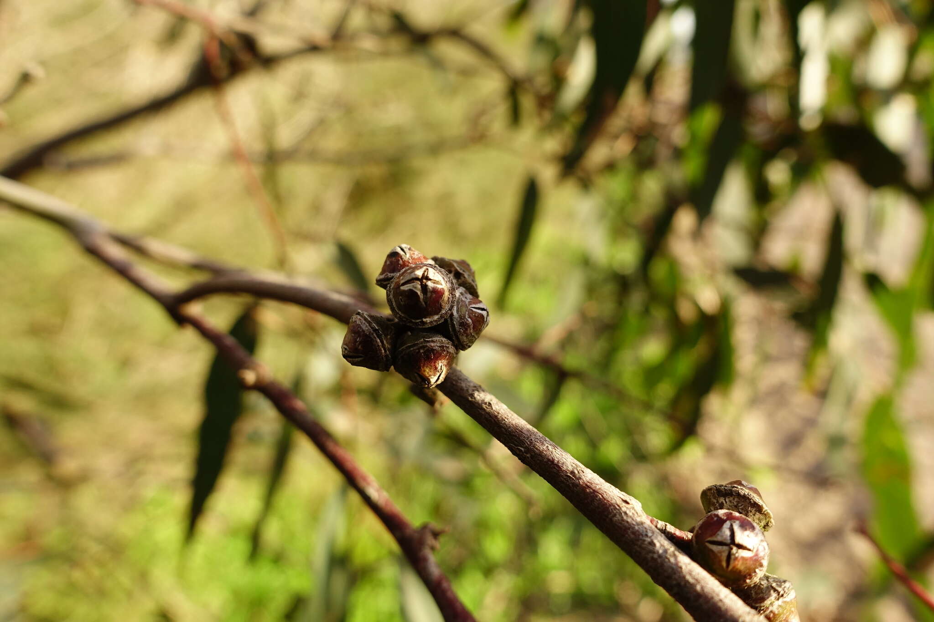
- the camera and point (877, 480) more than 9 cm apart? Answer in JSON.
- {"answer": true}
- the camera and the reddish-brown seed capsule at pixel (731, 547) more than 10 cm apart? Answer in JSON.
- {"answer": false}
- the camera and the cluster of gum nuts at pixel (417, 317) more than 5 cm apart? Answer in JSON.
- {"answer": true}
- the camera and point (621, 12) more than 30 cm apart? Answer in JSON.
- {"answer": false}
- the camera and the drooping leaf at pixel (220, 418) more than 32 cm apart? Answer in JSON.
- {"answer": false}
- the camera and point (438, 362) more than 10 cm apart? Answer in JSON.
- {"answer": false}
